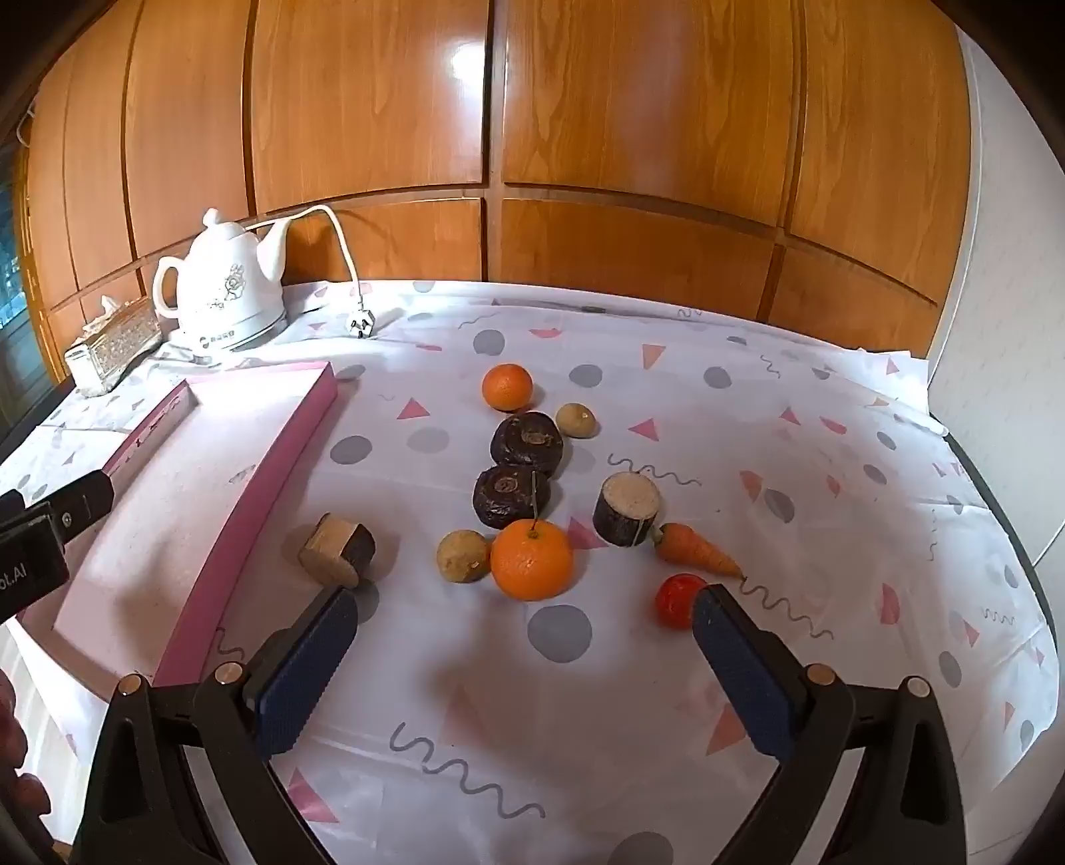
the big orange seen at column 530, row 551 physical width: 3.9 centimeters
